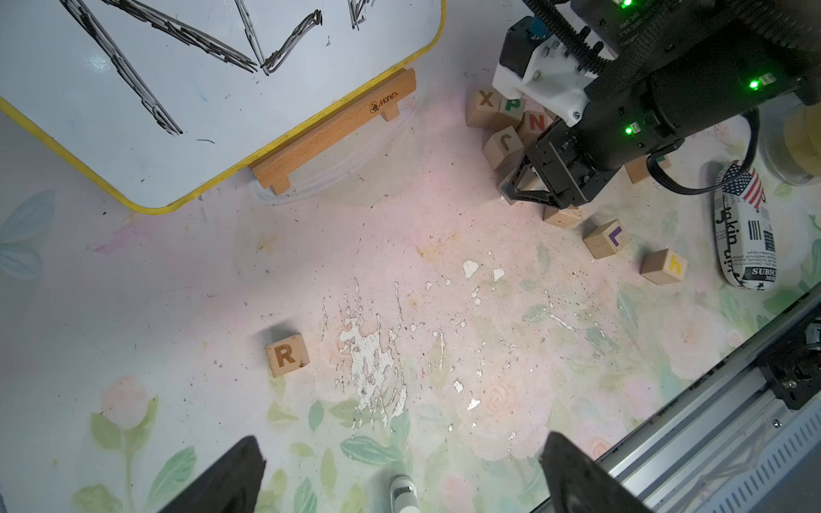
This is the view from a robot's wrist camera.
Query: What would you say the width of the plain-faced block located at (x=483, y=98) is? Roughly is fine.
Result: 38 mm.
